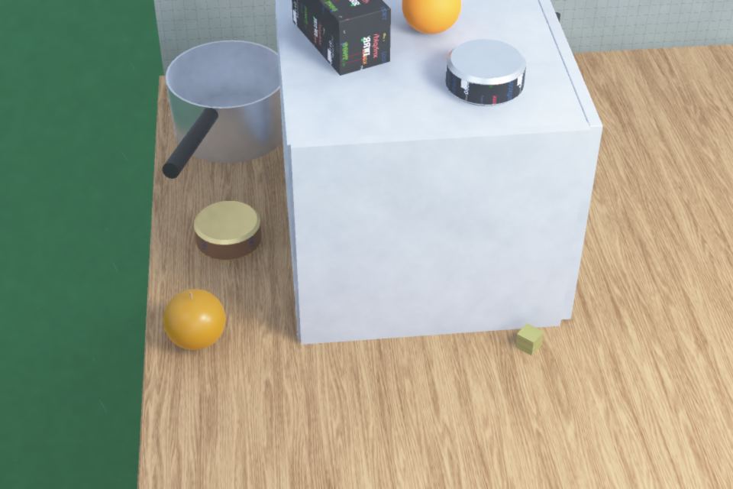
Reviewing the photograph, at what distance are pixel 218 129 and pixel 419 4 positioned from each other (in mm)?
407

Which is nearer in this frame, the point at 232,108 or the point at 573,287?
the point at 573,287

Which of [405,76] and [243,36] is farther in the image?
[243,36]

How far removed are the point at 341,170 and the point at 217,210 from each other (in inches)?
13.42

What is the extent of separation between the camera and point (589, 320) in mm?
1425

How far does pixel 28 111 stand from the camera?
2827 millimetres

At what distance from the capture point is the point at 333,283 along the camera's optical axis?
1.33 meters

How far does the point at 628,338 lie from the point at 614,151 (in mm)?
367

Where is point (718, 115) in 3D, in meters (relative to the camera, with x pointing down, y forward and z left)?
(-0.189, 1.739, -0.518)

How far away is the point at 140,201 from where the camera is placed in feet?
8.46

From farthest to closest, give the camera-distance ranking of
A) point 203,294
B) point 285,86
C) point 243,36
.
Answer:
1. point 243,36
2. point 203,294
3. point 285,86

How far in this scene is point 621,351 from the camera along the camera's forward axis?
54.64 inches

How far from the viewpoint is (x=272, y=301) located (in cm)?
144.9

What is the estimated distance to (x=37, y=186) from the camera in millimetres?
2616

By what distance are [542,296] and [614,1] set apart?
2.697 ft

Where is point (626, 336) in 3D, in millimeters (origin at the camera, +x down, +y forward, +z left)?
(109, 1405, -309)

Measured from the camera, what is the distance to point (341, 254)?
1306mm
